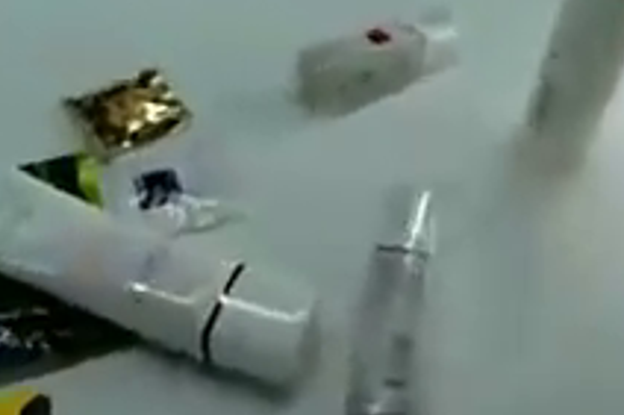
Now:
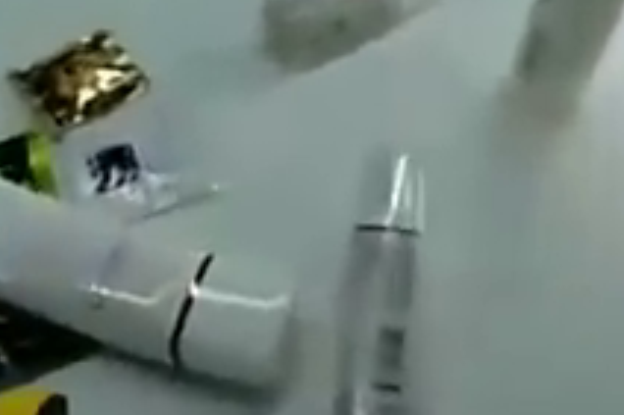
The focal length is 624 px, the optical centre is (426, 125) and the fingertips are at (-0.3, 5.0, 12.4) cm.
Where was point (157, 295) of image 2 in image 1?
[192, 297]
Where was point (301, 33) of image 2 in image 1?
[330, 82]
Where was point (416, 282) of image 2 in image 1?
[428, 298]
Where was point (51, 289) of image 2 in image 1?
[94, 286]
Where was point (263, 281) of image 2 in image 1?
[287, 292]
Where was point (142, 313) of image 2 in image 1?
[178, 310]
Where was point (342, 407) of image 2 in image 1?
[355, 403]
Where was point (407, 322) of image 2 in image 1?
[419, 332]
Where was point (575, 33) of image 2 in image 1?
[582, 87]
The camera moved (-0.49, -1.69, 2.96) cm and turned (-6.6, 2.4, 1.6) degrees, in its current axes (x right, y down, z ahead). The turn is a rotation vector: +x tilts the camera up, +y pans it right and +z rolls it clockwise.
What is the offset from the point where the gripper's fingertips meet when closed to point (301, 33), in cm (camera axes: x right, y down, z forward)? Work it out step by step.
Same point in image 1: (330, 82)
Lens distortion: small
With the camera's turn undone = (330, 82) rotated by (6.6, -2.4, -1.6) degrees = (299, 11)
Shift in y = 11 - 33 = -22 px
Pixels from centre = 11 - 125 = -114 px
Depth = (focal length × move down - pixels from centre × move ahead) / shift = (624 × (-1.69) - (-114) × 2.96) / (-22) = (-1054.56 - (-337.44)) / (-22) = -717.12 / (-22) = 32.6 cm
Right of the camera ≈ -6.7 cm
Down from the camera ≈ -4.9 cm
From the fingertips = (right, down, depth) - fingertips = (-6.7, -4.9, 32.6) - (-0.3, 5.0, 12.4) = (-6.4, -9.9, 20.2) cm
Is that point where the fingertips would close? no
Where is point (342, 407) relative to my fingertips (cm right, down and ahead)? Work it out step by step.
Same point in image 1: (355, 403)
Lens distortion: noticeable, but triangulation still works here
With the camera's turn undone = (355, 403) rotated by (6.6, -2.4, -1.6) degrees = (339, 324)
Shift in y = 324 - 407 = -83 px
Pixels from centre = 324 - 125 = 199 px
Depth = (focal length × move down - pixels from centre × move ahead) / shift = (624 × (-1.69) - 199 × 2.96) / (-83) = (-1054.56 - 589.04) / (-83) = -1643.6 / (-83) = 19.8 cm
Right of the camera ≈ -2.9 cm
Down from the camera ≈ 9.7 cm
From the fingertips = (right, down, depth) - fingertips = (-2.9, 9.7, 19.8) - (-0.3, 5.0, 12.4) = (-2.6, 4.7, 7.4) cm
Is that point where the fingertips would close? no
